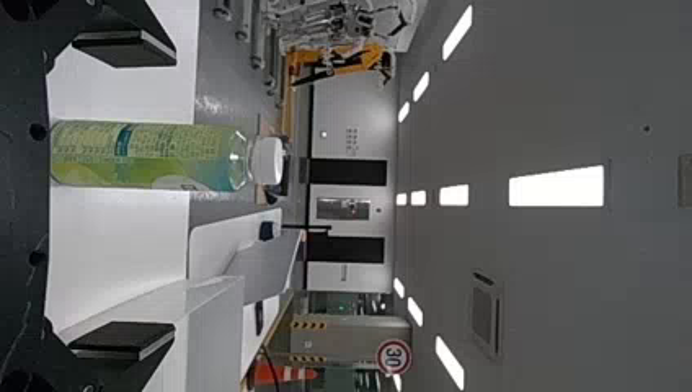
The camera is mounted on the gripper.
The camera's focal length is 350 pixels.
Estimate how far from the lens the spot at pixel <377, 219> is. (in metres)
~7.756 metres
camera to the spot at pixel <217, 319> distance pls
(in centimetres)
~54.4 centimetres
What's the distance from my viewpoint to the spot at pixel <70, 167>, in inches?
~10.9 inches
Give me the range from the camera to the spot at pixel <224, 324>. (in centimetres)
~54.4 centimetres
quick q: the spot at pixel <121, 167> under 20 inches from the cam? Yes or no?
yes
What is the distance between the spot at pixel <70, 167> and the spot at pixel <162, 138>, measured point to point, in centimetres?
~7.8 centimetres
